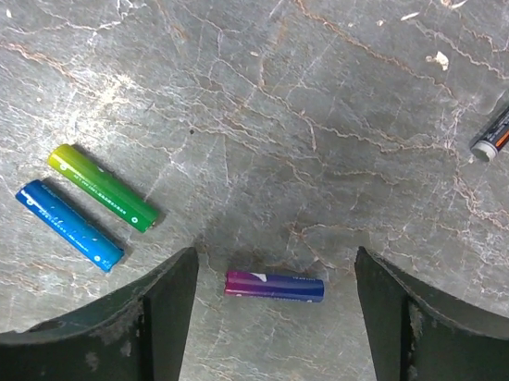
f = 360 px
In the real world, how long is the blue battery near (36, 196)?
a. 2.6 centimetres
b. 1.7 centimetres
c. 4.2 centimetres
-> c
